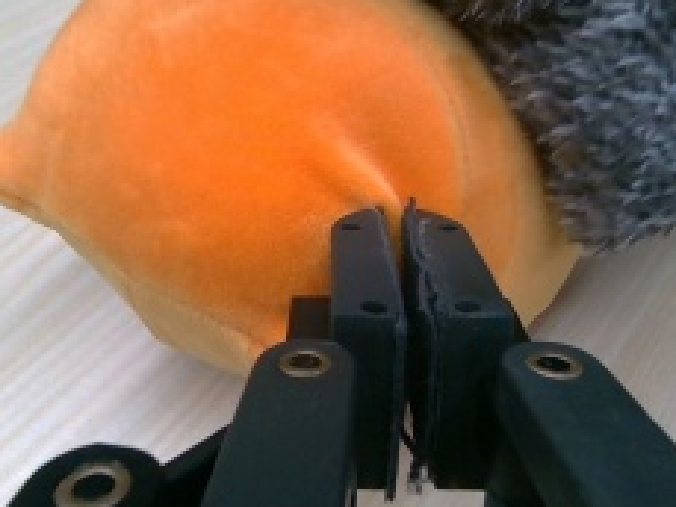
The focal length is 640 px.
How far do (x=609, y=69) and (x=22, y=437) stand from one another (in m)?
0.178

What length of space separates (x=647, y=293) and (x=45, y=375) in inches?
7.29

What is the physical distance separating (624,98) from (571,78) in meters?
0.011

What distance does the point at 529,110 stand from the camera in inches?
4.95

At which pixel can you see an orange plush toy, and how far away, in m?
(231, 101), 0.110 m

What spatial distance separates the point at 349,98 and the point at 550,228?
0.053 meters

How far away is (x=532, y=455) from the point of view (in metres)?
0.064

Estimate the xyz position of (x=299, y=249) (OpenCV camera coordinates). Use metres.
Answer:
(-0.007, -0.001, 0.113)

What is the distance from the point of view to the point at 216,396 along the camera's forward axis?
7.32 inches

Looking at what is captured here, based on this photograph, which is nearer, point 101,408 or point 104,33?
point 104,33

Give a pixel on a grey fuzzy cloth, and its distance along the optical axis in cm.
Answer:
(659,25), 12.0 cm

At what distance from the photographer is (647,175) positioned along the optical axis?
4.93 inches

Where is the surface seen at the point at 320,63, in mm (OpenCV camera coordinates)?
(-3, -32, 106)

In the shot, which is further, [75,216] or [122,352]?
[122,352]

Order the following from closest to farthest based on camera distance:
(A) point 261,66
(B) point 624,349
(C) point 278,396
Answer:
1. (C) point 278,396
2. (A) point 261,66
3. (B) point 624,349

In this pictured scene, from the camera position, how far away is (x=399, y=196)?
112 mm

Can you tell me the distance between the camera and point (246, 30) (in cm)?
10.8

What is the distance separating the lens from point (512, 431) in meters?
0.070

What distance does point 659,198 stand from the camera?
127 mm
